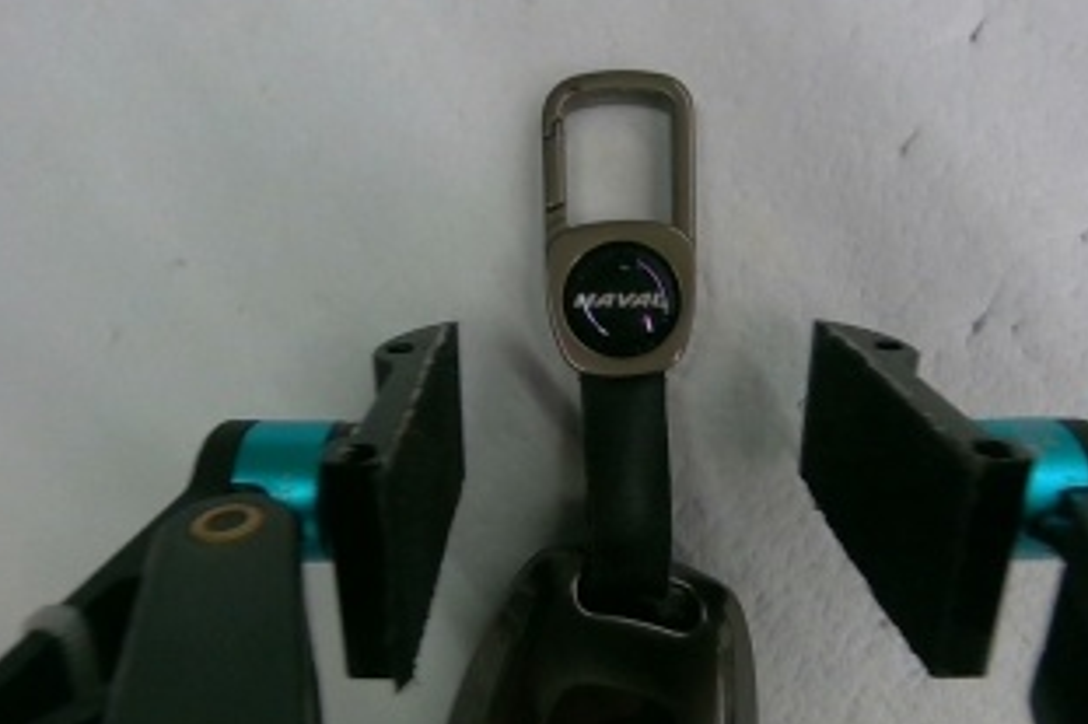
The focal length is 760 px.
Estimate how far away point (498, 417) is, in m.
0.11
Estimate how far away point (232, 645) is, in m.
0.05
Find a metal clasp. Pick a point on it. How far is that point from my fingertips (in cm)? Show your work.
Where the fingertips would meet: pixel (615, 397), depth ≈ 11.2 cm
Metal clasp: pixel (617, 134), depth ≈ 11.0 cm
Forward = object depth - fingertip depth = 11.0 - 11.2 = -0.2 cm
Right of the fingertips ≈ 0.0 cm
Down from the fingertips ≈ -3.8 cm
Straight-line distance = sqrt(forward^2 + right^2 + down^2) = sqrt((-0.2)^2 + 0.0^2 + (-3.8)^2) = 3.8 cm
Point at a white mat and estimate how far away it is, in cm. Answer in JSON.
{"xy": [78, 145], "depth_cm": 11.3}
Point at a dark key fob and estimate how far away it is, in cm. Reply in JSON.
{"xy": [606, 683], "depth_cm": 9.2}
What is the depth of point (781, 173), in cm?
11.0
